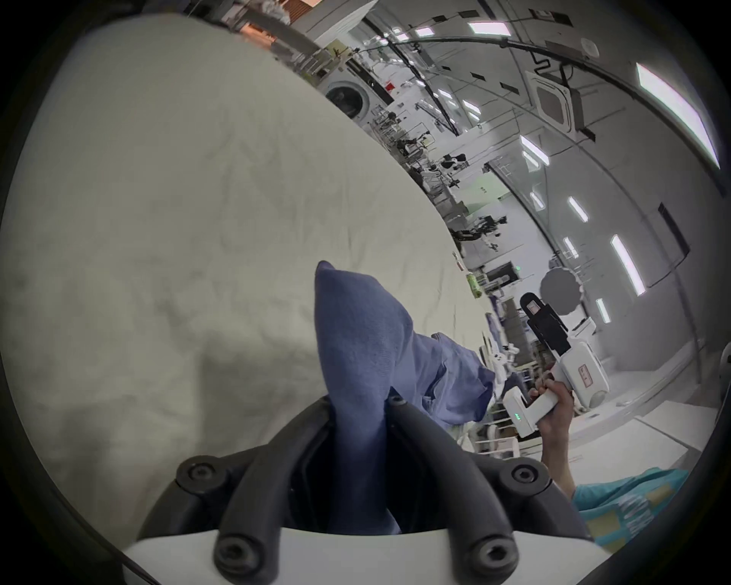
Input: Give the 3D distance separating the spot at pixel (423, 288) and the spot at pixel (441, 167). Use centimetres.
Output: Roughly 512.1 cm.
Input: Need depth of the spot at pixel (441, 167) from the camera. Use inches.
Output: Roughly 169.7 in.
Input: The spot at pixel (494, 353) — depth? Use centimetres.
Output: Roughly 83.1 cm.
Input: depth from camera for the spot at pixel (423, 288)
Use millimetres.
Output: Roughly 439 mm.
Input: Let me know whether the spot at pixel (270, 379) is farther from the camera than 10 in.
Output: Nope.
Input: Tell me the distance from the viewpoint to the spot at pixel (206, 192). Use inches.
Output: Roughly 5.5 in.
